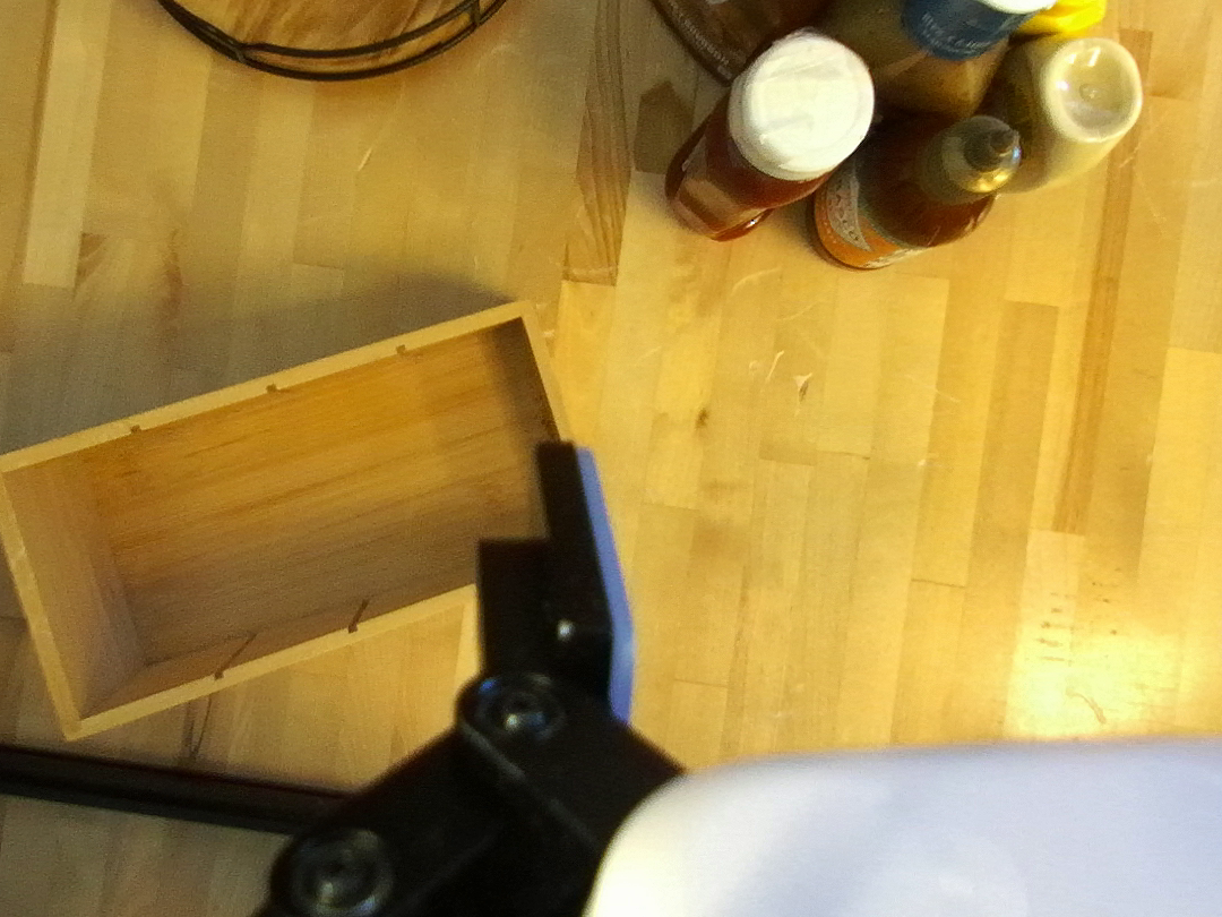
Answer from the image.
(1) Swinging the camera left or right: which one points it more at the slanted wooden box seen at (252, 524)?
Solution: Left
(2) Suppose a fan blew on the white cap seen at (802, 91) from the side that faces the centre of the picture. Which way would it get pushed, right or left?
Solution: Right
